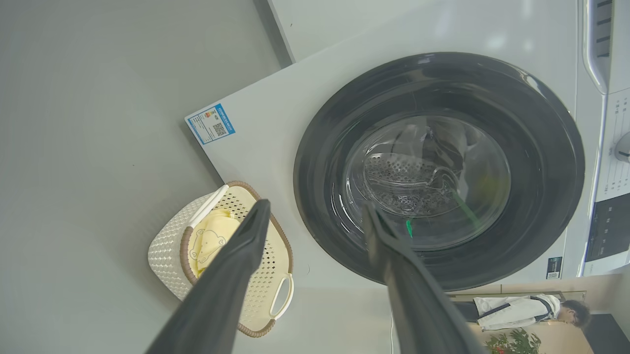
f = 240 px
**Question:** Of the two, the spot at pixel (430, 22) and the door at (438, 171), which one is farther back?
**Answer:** the door at (438, 171)

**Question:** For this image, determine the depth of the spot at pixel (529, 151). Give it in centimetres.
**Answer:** 36.2 centimetres

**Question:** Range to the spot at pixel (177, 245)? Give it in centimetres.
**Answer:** 35.0 centimetres

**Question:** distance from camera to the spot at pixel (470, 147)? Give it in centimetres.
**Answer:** 41.2 centimetres

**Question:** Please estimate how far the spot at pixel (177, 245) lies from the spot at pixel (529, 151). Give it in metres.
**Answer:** 0.548 metres

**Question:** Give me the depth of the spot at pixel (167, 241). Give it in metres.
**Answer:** 0.361 metres

